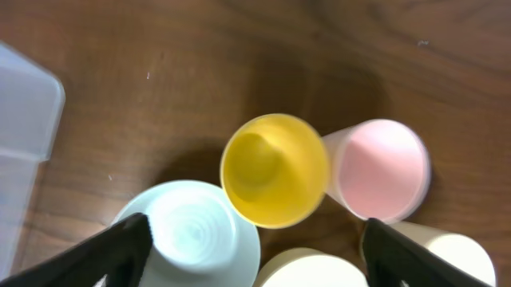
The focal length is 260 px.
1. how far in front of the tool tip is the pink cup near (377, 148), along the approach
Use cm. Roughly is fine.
12 cm
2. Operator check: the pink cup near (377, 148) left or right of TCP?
Right
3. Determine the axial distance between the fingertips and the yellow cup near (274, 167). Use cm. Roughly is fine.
15 cm
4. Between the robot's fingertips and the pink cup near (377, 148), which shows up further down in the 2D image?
The robot's fingertips
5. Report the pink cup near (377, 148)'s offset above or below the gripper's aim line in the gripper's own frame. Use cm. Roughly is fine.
2 cm down
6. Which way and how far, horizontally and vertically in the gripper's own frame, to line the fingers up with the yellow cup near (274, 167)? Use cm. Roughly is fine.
2 cm to the right, 6 cm down
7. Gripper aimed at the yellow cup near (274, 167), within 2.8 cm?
No
